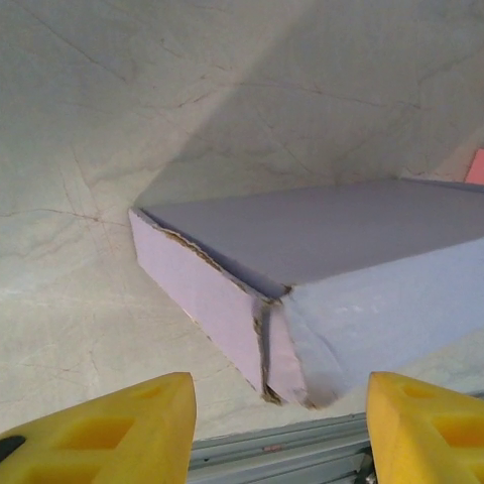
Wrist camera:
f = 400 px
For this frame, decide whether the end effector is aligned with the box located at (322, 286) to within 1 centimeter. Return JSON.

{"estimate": false}

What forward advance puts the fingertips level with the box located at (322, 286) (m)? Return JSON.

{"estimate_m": 0.018}

